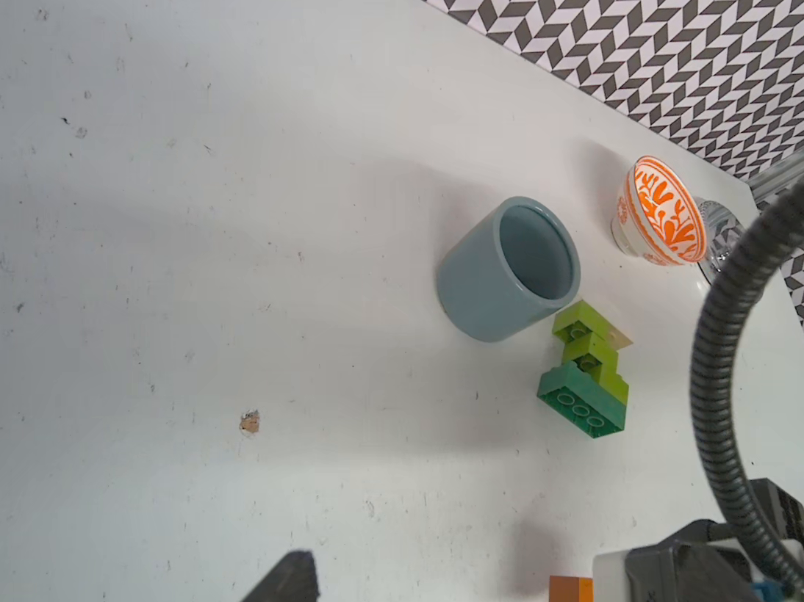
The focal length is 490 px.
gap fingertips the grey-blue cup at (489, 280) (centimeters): 22
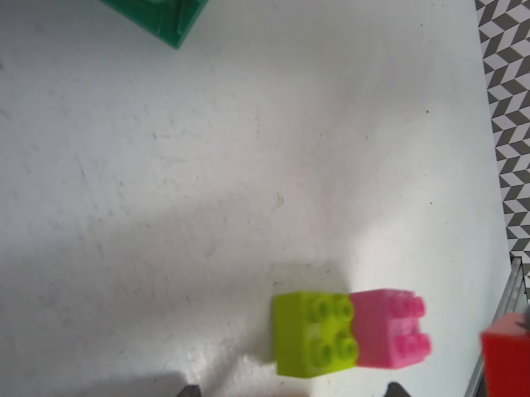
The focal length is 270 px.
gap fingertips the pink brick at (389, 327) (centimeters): 6
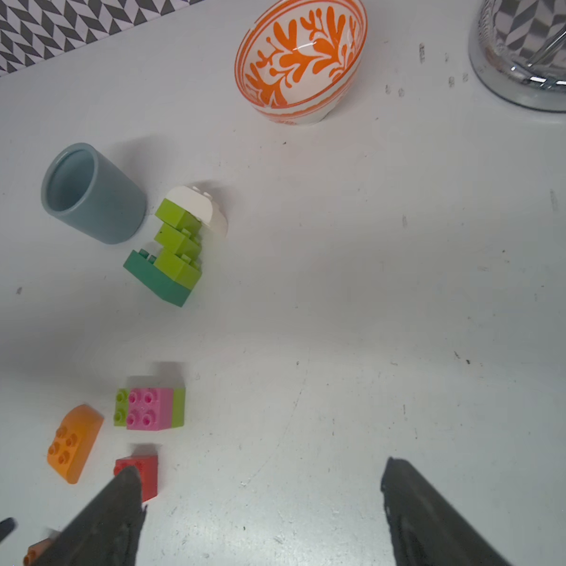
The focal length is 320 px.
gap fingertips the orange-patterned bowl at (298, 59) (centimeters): 35
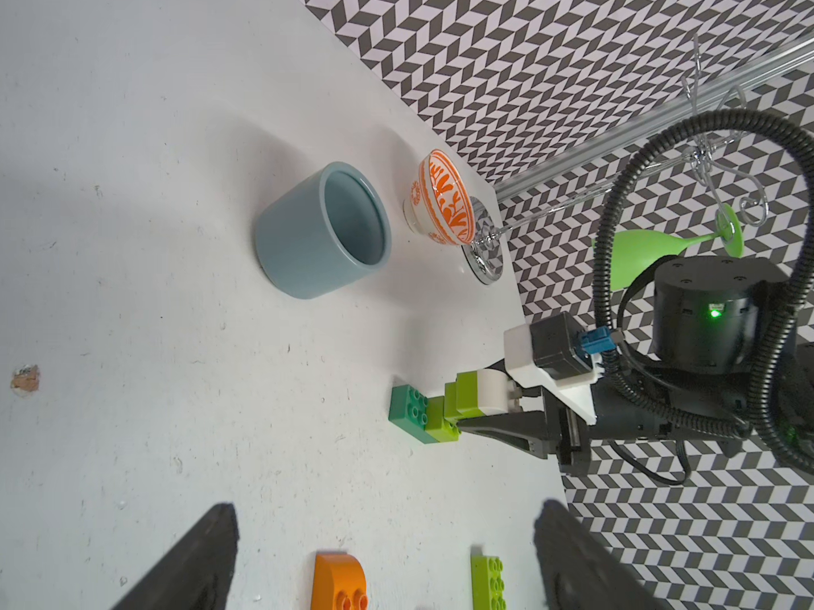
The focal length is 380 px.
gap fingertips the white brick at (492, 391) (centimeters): 25
